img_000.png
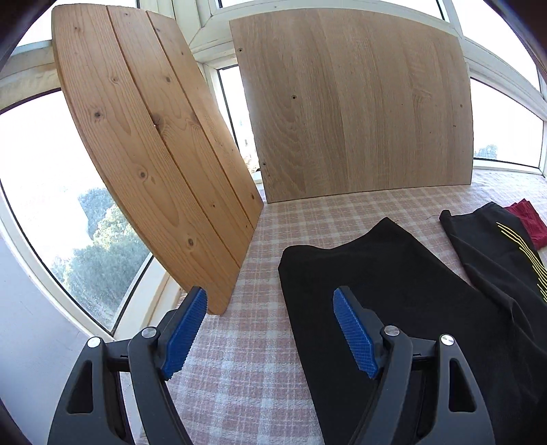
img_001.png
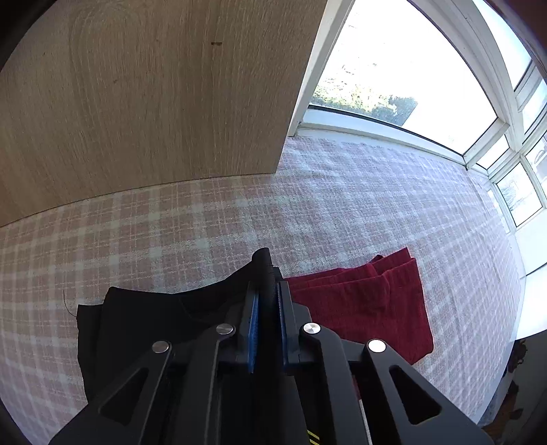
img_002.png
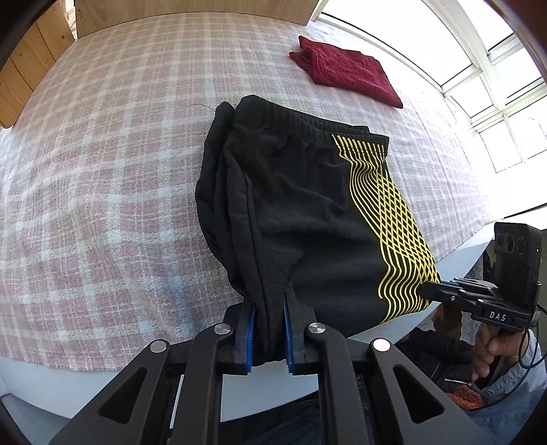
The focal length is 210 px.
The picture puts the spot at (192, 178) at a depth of 0.17 metres.
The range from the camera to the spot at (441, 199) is 0.32 metres.
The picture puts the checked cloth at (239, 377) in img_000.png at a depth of 0.18 metres.
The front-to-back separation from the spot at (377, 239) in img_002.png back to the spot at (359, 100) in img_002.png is 0.12 metres.
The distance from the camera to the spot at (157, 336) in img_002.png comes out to 0.14 metres.
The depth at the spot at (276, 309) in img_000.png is 0.25 metres.
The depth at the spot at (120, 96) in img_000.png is 0.14 metres.
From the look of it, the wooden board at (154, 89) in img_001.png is 0.13 metres from the camera.
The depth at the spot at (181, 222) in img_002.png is 0.16 metres.
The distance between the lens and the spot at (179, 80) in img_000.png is 0.23 metres.
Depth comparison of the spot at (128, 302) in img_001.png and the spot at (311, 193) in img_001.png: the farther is the spot at (311, 193) in img_001.png.
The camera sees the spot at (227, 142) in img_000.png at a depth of 0.35 metres.
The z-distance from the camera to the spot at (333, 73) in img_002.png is 0.25 metres.
